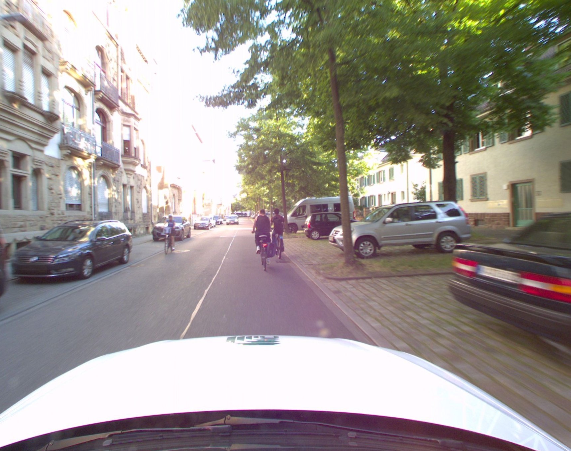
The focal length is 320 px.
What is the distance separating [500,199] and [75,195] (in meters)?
21.9

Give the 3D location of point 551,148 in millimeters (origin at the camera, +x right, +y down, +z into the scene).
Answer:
(11570, -3394, 15702)

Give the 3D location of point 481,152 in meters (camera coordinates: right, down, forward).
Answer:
(11.02, -4.15, 19.83)

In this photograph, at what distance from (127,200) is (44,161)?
9155mm

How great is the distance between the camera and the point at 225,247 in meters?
15.1

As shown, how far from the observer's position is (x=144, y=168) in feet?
80.3

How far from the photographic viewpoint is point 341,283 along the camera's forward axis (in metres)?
7.07

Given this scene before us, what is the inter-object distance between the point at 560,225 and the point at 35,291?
9097 mm

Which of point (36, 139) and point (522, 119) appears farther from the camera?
point (522, 119)

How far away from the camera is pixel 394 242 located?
35.0 ft

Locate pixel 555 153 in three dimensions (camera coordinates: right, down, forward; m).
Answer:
(11.62, -3.13, 15.55)

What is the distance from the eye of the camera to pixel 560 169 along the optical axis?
1525 cm

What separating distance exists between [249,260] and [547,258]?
841 centimetres

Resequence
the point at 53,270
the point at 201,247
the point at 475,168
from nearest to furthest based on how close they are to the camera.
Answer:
1. the point at 53,270
2. the point at 201,247
3. the point at 475,168

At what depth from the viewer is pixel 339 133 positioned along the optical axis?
8.34 meters

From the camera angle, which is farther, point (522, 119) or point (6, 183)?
point (522, 119)

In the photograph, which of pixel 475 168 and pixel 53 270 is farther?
pixel 475 168

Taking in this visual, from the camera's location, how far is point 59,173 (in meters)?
12.8

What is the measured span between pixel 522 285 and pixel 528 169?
1649 cm

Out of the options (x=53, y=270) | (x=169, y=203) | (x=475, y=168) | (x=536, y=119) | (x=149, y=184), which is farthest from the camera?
(x=169, y=203)

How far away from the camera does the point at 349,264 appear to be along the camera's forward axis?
831 centimetres

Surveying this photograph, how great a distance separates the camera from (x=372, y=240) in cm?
1054

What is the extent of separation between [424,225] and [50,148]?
14513mm
